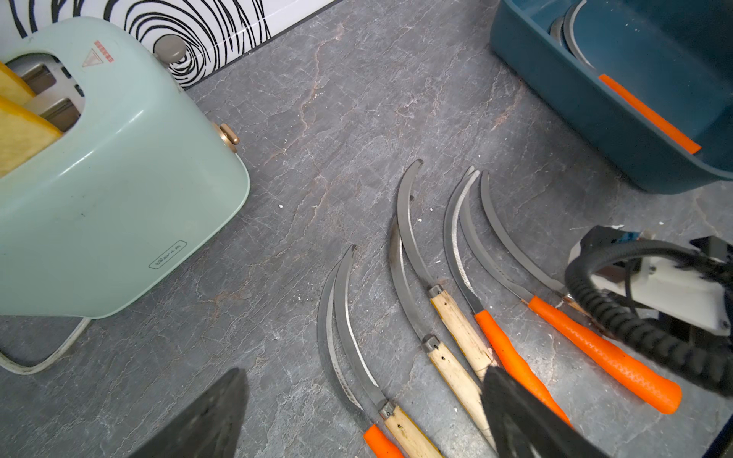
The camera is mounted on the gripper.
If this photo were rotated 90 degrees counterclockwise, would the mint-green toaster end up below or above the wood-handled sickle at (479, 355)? Below.
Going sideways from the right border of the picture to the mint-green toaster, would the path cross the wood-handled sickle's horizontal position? Yes.
